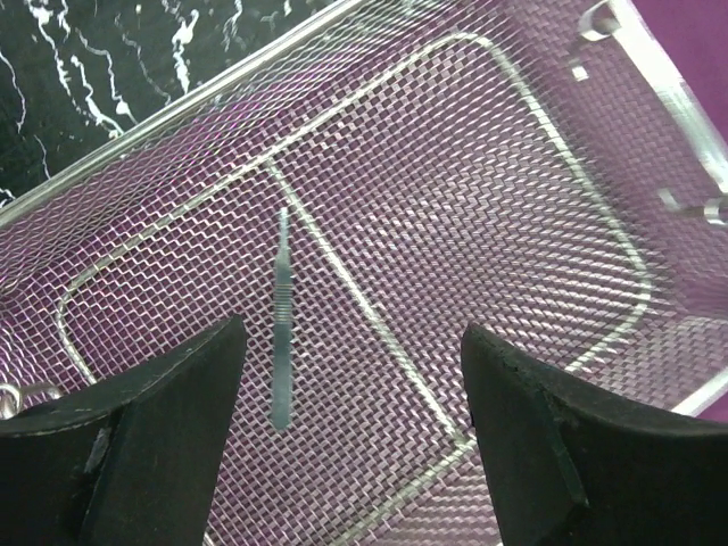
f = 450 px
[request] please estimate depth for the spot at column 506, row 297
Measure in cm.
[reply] 26.8 cm
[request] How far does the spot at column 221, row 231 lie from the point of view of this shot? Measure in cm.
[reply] 25.4 cm
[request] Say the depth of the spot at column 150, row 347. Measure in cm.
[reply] 24.8 cm
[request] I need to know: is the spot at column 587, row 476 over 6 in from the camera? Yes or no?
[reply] no
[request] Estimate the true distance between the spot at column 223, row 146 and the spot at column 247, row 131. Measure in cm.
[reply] 1.6 cm
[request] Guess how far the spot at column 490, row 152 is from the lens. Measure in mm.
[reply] 268 mm
